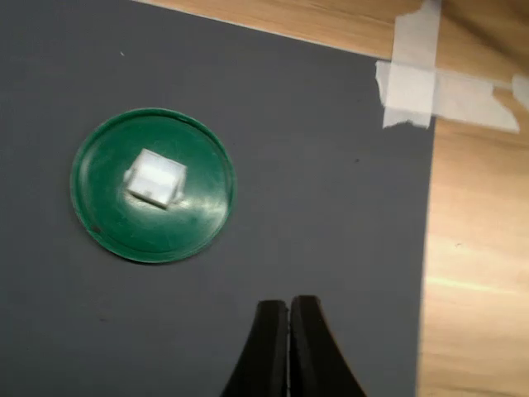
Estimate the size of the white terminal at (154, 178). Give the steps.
True span ≈ 3.2 cm
Endpoints: (130, 168), (183, 191)
Span in the image = √((183 − 130)² + (191 − 168)²) = 58 px
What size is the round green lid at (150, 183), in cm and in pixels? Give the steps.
True span ≈ 8.8 cm
Endpoints: (96, 129), (209, 241)
Span in the image = √((209 − 96)² + (241 − 129)²) = 159 px
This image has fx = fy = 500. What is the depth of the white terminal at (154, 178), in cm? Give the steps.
Distance from the camera = focal length × true span ÷ span in the image = 500 × 3.2 ÷ 58 = 27.6 cm
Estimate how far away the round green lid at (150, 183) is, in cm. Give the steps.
Distance from the camera = focal length × true span ÷ span in the image = 500 × 8.8 ÷ 159 = 27.7 cm
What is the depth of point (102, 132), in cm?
28.1
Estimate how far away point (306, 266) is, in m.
0.292
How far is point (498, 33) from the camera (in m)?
0.340
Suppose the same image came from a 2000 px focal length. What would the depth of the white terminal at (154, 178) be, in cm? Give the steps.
Distance from the camera = focal length × true span ÷ span in the image = 2000 × 3.2 ÷ 58 = 110.3 cm
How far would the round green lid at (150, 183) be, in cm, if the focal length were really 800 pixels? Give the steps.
Distance from the camera = focal length × true span ÷ span in the image = 800 × 8.8 ÷ 159 = 44.3 cm
